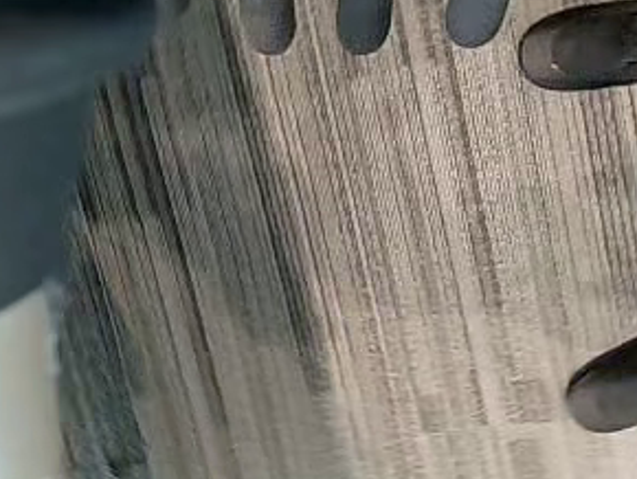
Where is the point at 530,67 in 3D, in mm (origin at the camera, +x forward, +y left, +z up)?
(552, -179, 146)

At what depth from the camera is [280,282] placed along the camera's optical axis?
65.1 cm

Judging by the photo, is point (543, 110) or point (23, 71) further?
point (543, 110)

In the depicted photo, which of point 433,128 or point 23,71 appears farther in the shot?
point 433,128

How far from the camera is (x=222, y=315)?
67.3 cm

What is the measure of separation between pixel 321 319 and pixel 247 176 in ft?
0.514

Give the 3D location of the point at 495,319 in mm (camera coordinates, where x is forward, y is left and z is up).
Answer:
(615, -163, -73)

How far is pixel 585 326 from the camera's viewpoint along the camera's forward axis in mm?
598

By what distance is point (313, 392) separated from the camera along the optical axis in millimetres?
672

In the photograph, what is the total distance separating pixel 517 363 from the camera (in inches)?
24.42

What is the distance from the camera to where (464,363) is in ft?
2.072

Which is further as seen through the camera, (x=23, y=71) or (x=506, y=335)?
(x=506, y=335)

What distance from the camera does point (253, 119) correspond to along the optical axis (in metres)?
0.619

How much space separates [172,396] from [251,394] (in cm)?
8.8

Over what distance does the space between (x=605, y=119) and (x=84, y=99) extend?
0.563 m

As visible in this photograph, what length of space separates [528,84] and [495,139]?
0.054m

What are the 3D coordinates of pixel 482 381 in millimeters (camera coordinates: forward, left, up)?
(632, -154, -132)

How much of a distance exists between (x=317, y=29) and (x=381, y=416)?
0.376m

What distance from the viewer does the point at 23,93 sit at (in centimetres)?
5.5

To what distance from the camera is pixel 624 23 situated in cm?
49.7

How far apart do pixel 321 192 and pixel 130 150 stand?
0.196m
